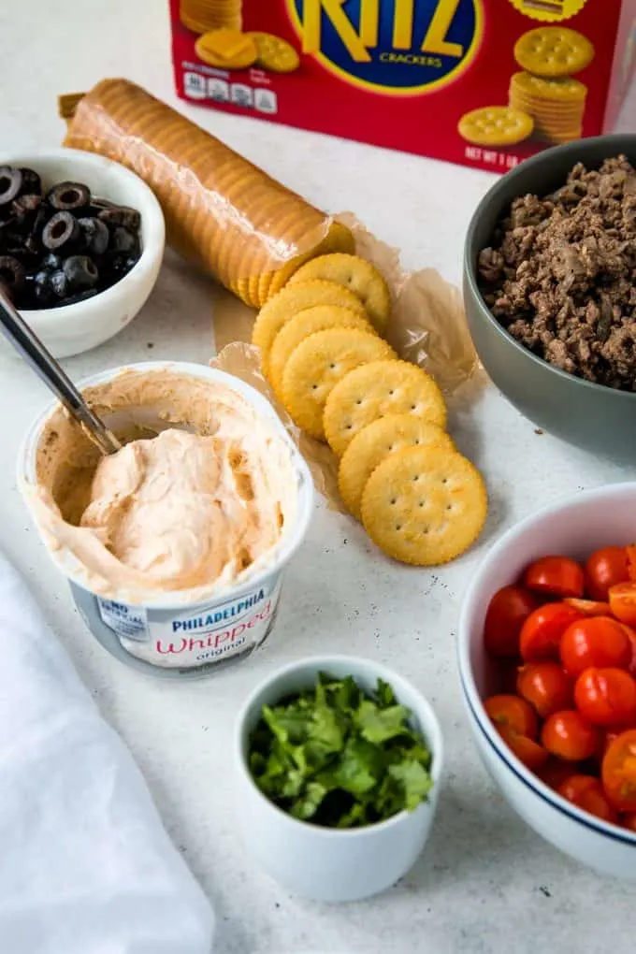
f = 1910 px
Query: Which has the larger depth value, the plastic cracker wrapper at (407, 333) or the halved cherry tomato at (506, 620)?
A: the halved cherry tomato
B: the plastic cracker wrapper
Result: B
Query: Which has the larger depth value, the small white bowl at (332, 846) or the philadelphia cream cheese tub at (252, 496)?
A: the philadelphia cream cheese tub
B: the small white bowl
Result: A
Query: Which has the larger depth value, the bowl of chopped cilantro at (337, 775) or the round ritz cracker at (425, 506)?
A: the round ritz cracker
B: the bowl of chopped cilantro
Result: A
Query: Which has the larger depth value, the spot at (631, 564) or the spot at (373, 314)?
A: the spot at (373, 314)
B: the spot at (631, 564)
Result: A
Query: How far would I have to move to get from the bowl of chopped cilantro at (337, 775) to the small white bowl at (332, 846) in a straight line?
A: 3.9 centimeters
B: 2.3 centimeters
Result: B
Query: Is the spot at (361, 789) out past 40 centimeters from the camera?
A: Yes
B: No
Result: A
Query: How far is the spot at (575, 664) from where the picture was taken?
A: 65.0 centimeters
B: 42.0 centimeters
Result: A
